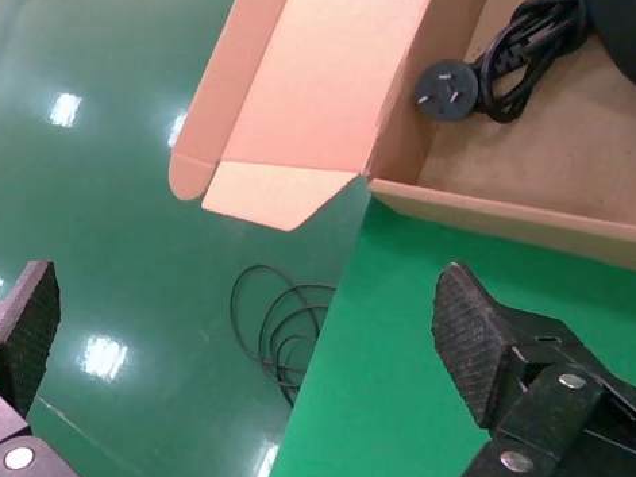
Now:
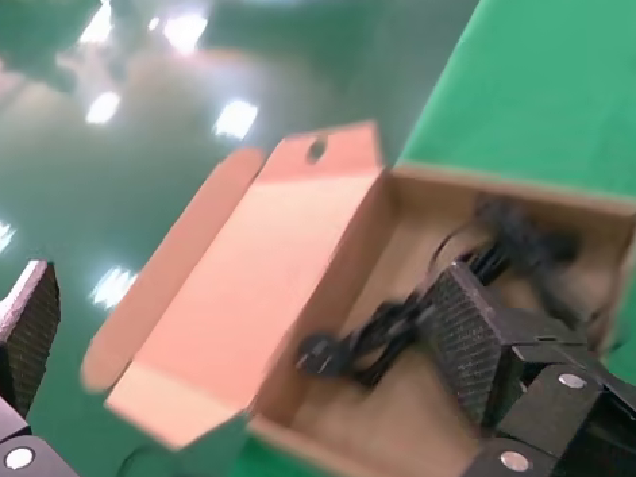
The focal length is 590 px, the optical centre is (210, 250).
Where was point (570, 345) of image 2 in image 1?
on the gripper
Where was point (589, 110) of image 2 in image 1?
out of view
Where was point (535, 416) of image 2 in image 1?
on the gripper
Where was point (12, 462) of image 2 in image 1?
on the gripper
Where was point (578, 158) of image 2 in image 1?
out of view
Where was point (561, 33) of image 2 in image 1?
out of view
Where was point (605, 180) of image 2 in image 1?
out of view
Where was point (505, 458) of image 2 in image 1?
on the gripper
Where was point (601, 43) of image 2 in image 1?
out of view
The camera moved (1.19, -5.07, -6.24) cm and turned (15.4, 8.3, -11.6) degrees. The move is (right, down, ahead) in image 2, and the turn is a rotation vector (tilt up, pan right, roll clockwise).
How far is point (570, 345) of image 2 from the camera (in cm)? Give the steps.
Match in image 1: it moves with the camera, so can't triangulate
Depth ≈ 11.9 cm
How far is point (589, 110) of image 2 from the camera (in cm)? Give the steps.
Match in image 1: out of view, so can't triangulate
Depth ≈ 51.4 cm
